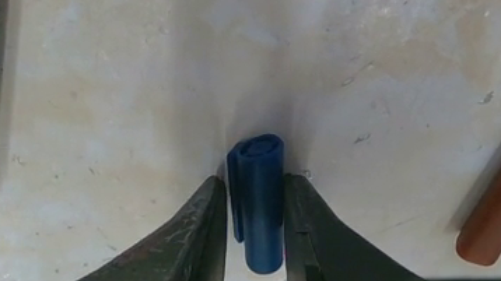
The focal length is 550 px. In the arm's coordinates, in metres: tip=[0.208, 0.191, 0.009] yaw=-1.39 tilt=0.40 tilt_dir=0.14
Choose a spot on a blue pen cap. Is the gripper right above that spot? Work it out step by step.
Blue pen cap: at (256, 158)
Where the gripper would land: (256, 182)
Gap right in the picture ≈ 0.000 m
Gap up in the picture ≈ 0.013 m
Picture right, in the arm's axes = (cos(yaw), sin(yaw)) = (cos(-1.39), sin(-1.39)) = (0.180, -0.984)
Picture up, in the arm's axes = (-sin(yaw), cos(yaw)) = (0.984, 0.180)
Move = gap right × picture right + gap up × picture up = 0.000 × (0.180, -0.984) + 0.013 × (0.984, 0.180) = (0.013, 0.002) m
New position = tip + move = (0.208, 0.191) + (0.013, 0.002) = (0.221, 0.193) m
Distance to move = √(0.013² + 0.002²) = 0.013 m
Lined up (within 0.02 m)? 0.013 < 0.02, so yes
